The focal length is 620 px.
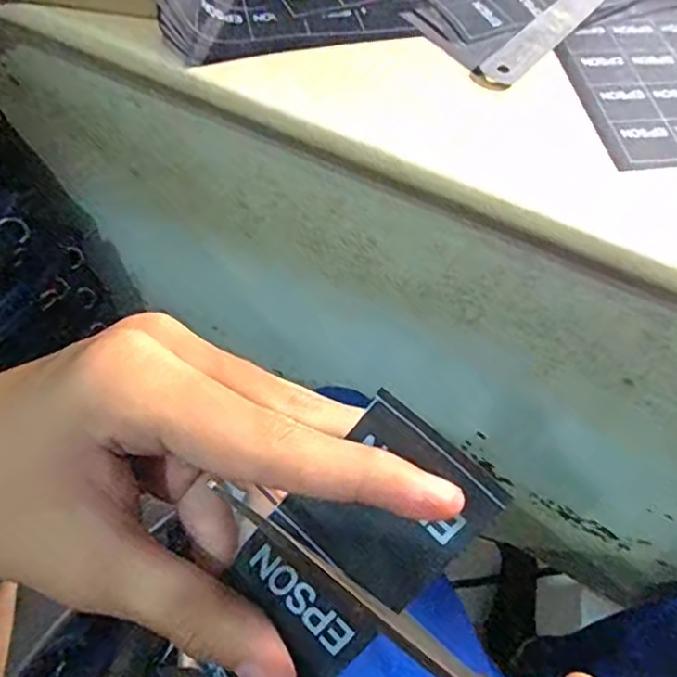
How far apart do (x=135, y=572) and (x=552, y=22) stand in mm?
475

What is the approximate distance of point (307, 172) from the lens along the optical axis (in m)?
0.46

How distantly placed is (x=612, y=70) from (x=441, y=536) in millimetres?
415

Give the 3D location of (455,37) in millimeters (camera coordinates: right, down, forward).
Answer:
(87, -221, 450)

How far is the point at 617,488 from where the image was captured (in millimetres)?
607

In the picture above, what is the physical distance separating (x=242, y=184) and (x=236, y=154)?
35 mm

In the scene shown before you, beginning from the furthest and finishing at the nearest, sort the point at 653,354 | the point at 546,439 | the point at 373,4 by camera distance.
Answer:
the point at 546,439
the point at 373,4
the point at 653,354

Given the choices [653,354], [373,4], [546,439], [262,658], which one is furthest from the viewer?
[546,439]

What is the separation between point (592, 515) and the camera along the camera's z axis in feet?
2.16

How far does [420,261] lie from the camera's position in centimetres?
47.4

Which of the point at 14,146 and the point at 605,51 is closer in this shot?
the point at 605,51

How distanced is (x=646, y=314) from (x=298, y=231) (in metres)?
0.29

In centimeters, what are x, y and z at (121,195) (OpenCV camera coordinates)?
(-22.0, -14.6, 65.0)

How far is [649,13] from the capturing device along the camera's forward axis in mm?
477

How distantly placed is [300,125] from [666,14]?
32.1 centimetres

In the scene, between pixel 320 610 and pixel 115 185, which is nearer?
pixel 320 610

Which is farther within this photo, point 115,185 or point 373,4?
point 115,185

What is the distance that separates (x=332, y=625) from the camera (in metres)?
0.15

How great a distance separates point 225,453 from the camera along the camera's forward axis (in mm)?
136

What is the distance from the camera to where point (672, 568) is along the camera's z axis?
633 millimetres

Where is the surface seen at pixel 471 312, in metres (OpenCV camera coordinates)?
(0.110, -0.020, 0.498)

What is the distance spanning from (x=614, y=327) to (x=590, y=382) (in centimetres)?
8.0

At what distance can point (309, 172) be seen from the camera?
1.512 feet
